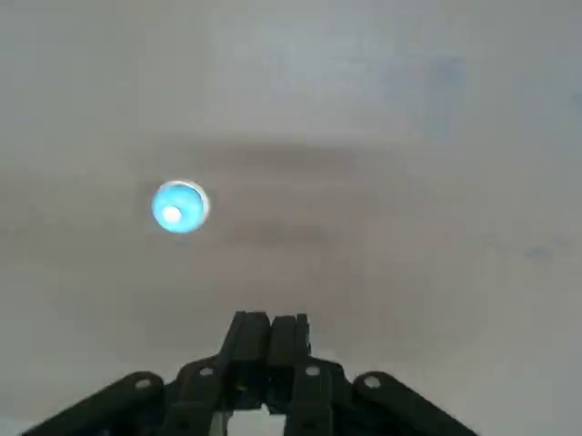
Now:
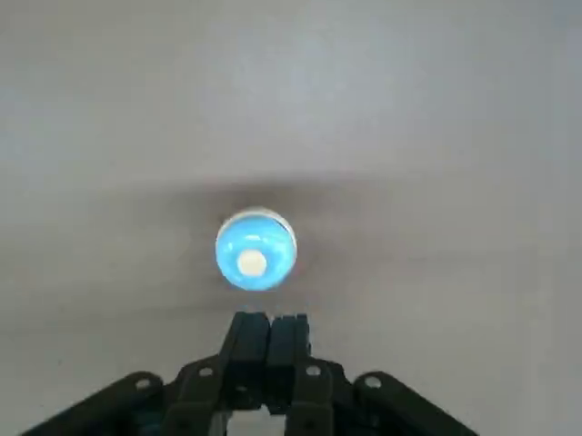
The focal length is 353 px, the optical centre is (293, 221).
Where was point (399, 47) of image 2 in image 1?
[283, 86]
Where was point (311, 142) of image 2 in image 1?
[221, 140]
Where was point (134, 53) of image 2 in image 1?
[109, 66]
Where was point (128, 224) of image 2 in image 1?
[99, 178]
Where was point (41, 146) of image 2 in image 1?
[44, 119]
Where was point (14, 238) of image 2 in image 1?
[22, 176]
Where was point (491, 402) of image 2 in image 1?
[333, 328]
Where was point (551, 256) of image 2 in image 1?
[377, 236]
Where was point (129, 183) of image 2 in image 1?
[101, 151]
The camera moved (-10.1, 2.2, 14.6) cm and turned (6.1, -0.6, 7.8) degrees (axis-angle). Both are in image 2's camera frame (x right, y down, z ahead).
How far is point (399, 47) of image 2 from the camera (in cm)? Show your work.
Same point in image 1: (283, 86)
Lens distortion: small
Without the rotation = (283, 86) rotated by (-6.1, 0.6, -7.8) degrees = (272, 130)
Disparity in x = 272 − 399 = -127 px
Pixels from centre = 272 − 293 = -21 px
Depth = (focal length × move right − pixels from centre × move ahead) ÷ disparity = (353 × (-10.1) − (-21) × 14.6) ÷ (-127) = (-3565.3 − (-306.6)) ÷ (-127) = -3258.7 ÷ (-127) = 25.7 cm
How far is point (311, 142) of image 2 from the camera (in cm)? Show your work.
Same point in image 1: (221, 140)
Lens distortion: small
Without the rotation = (221, 140) rotated by (-6.1, 0.6, -7.8) degrees = (218, 189)
Disparity in x = 218 − 311 = -93 px
Pixels from centre = 218 − 293 = -75 px
Depth = (focal length × move right − pixels from centre × move ahead) ÷ disparity = (353 × (-10.1) − (-75) × 14.6) ÷ (-93) = (-3565.3 − (-1095)) ÷ (-93) = -2470.3 ÷ (-93) = 26.6 cm
